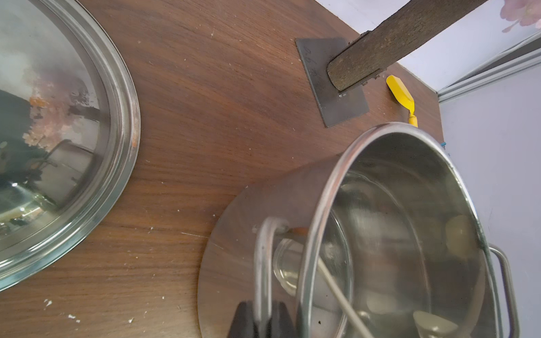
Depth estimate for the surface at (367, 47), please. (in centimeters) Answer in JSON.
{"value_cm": 36.1}
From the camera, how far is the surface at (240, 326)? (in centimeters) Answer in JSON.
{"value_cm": 7.5}
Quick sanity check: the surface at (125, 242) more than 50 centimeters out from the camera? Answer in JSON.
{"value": false}
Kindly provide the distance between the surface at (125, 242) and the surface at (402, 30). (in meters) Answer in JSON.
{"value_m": 0.406}
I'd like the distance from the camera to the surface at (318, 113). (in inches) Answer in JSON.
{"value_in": 15.6}
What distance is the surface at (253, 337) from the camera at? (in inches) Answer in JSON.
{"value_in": 2.9}
